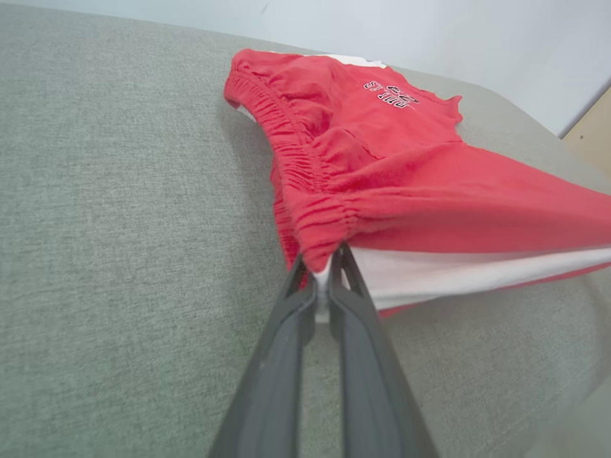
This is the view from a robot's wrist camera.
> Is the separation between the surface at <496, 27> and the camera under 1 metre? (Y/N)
Y
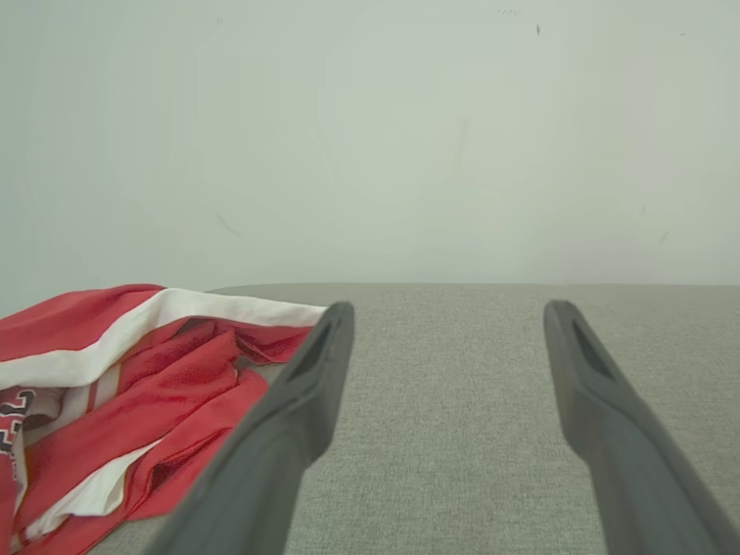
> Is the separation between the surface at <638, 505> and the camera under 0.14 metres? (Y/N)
Y
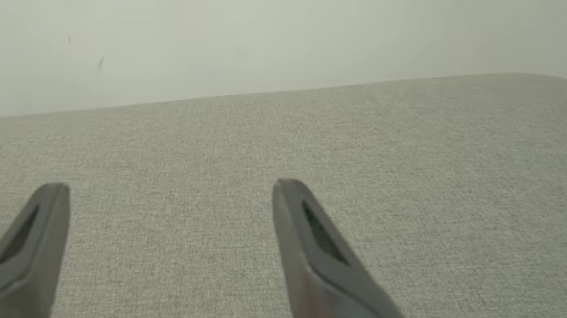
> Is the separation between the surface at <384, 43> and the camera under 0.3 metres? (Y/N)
N
